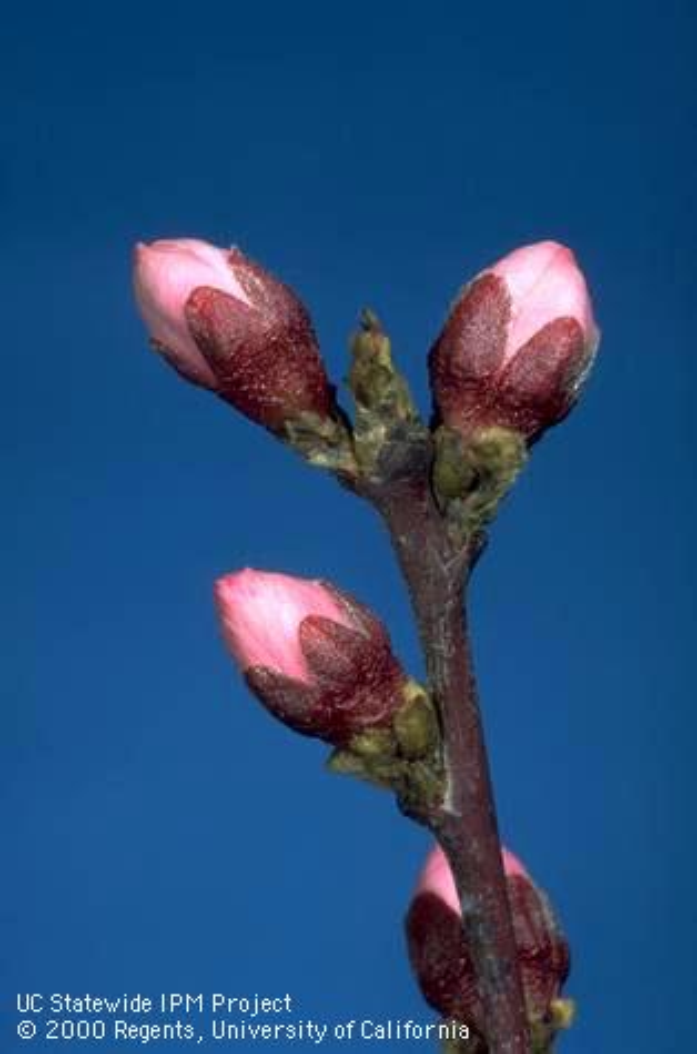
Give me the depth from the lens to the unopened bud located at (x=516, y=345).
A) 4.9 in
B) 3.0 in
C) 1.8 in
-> A
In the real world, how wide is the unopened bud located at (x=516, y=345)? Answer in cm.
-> 0.8 cm
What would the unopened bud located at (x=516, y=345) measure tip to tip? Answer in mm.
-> 11 mm
